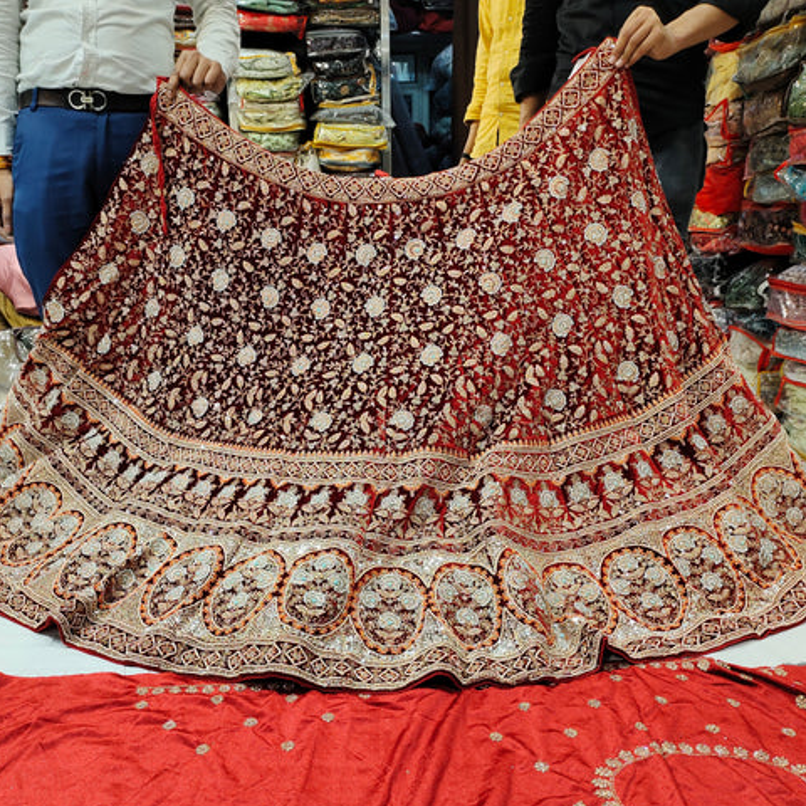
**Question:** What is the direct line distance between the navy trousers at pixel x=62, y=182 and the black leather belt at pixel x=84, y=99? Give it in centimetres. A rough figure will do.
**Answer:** 19 centimetres

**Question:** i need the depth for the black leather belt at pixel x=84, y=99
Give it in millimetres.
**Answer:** 2518 millimetres

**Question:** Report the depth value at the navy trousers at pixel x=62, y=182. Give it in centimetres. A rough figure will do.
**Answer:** 255 centimetres

